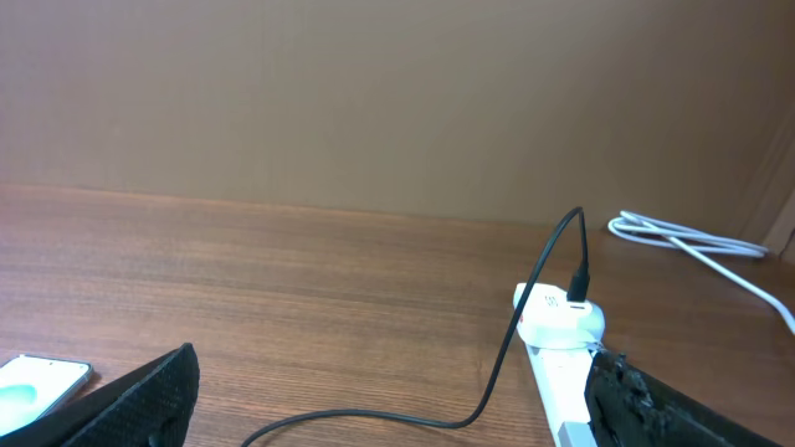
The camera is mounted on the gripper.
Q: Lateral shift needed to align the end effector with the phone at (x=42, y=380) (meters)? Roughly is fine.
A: left: 0.27 meters
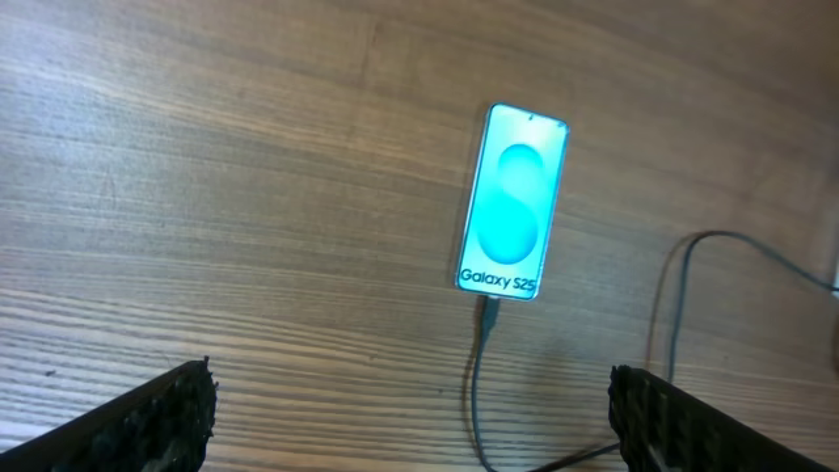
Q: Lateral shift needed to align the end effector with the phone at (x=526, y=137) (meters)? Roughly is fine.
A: right: 0.08 meters
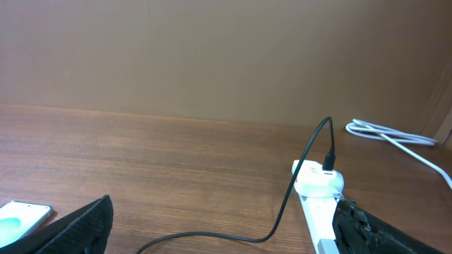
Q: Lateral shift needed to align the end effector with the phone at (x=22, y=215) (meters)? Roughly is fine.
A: left: 0.27 meters
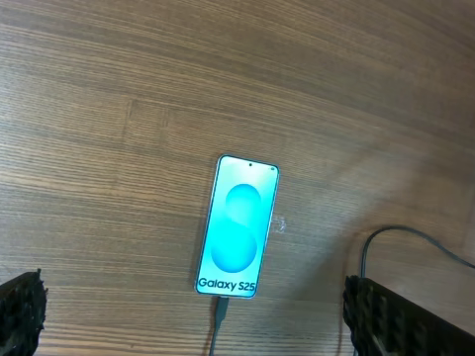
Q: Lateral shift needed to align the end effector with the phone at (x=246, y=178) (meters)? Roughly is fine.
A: right: 0.05 meters
